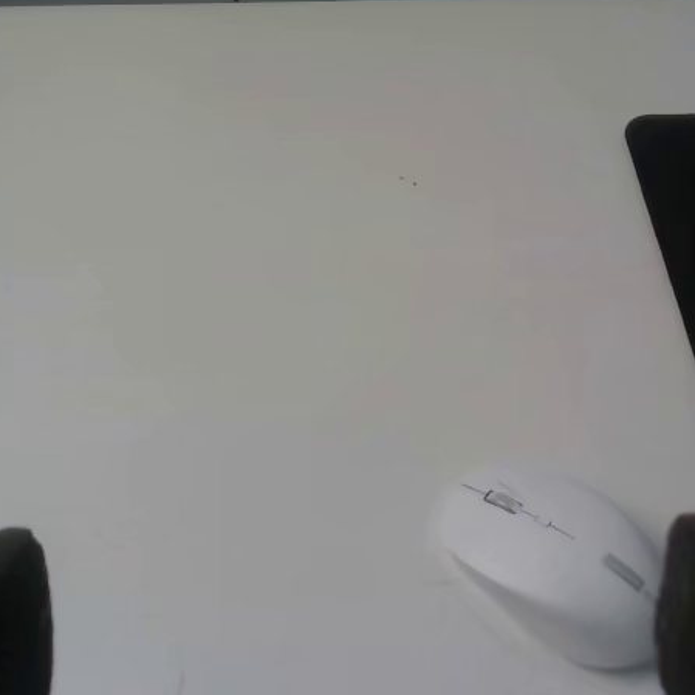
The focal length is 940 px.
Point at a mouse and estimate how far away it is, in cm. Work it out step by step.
Location: (559, 564)
Edge pixels: (515, 620), (612, 503)
Apparent size = √((612 − 515)² + (620 − 503)²) = 152 px
Real size ≈ 6.2 cm
Distance = focal length × real size / apparent size = 940 × 6.2 / 152 = 38.3 cm
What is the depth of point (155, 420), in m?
0.442
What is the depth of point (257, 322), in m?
0.478
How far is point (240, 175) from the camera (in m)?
0.547
